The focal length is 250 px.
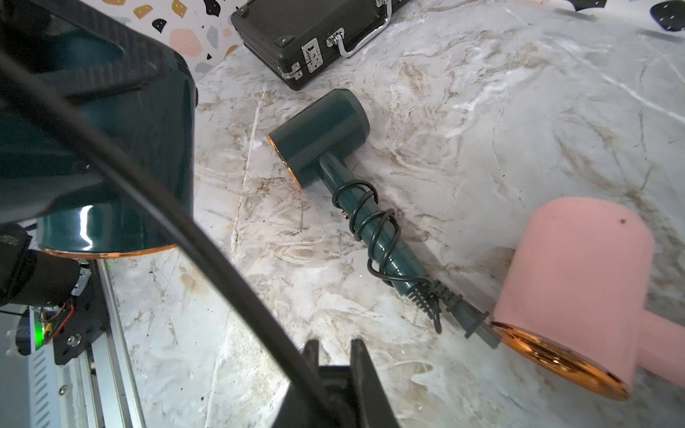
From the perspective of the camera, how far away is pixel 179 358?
281 millimetres

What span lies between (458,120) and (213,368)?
0.394 metres

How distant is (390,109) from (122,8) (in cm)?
52.6

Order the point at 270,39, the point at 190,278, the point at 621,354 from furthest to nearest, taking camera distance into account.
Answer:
the point at 270,39
the point at 190,278
the point at 621,354

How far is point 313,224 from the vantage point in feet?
1.019

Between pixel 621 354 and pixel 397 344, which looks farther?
pixel 397 344

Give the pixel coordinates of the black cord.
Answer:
(157, 200)

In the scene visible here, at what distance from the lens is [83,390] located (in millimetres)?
292

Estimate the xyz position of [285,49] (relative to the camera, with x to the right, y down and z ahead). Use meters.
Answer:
(-0.087, -0.230, 0.370)

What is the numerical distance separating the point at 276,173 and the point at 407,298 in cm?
23.2

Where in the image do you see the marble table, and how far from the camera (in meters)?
[486, 124], 0.311 meters

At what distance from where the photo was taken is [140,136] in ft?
0.395

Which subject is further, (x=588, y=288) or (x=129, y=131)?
(x=588, y=288)

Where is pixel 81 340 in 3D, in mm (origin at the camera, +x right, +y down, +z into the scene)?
(-330, 150, 309)

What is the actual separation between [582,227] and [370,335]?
18.6 centimetres

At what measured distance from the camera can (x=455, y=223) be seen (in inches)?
10.70

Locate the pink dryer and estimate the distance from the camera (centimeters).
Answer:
(579,267), 17.2 centimeters

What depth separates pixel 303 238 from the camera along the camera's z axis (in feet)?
1.004

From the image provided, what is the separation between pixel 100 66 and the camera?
0.105 meters

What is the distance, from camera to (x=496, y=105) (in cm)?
31.9
